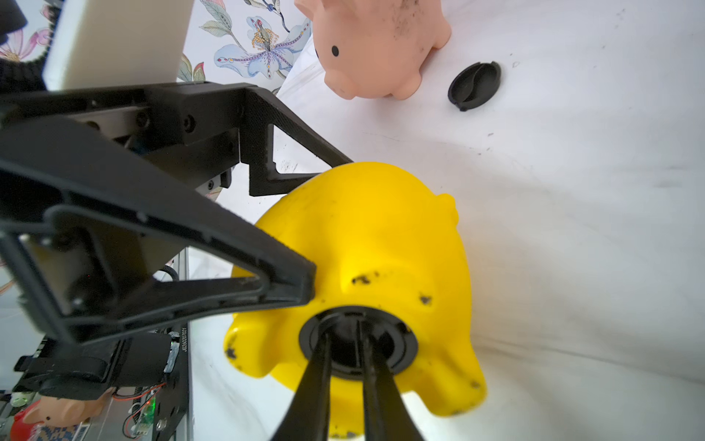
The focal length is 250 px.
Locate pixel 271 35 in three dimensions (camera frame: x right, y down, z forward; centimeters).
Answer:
(-16.8, -38.2, 57.6)

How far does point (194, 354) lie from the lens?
1.111ft

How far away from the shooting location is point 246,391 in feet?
0.759

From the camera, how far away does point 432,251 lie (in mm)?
84

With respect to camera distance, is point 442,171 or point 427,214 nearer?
point 427,214

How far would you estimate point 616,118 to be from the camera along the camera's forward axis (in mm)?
120

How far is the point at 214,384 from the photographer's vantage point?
275 millimetres

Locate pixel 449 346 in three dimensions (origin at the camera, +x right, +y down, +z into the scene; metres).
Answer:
(0.037, 0.045, 0.087)

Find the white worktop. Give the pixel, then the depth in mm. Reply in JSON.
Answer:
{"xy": [591, 229], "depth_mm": 110}

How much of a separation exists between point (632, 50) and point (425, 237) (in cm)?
15.2

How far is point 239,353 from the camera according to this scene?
8.6 centimetres

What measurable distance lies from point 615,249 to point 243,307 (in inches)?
5.84

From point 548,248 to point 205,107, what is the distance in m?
0.171

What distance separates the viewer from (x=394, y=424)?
5.8 cm

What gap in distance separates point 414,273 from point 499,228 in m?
0.090

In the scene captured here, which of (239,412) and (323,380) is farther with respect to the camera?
(239,412)

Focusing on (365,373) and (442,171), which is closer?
(365,373)

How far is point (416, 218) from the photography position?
0.288 ft
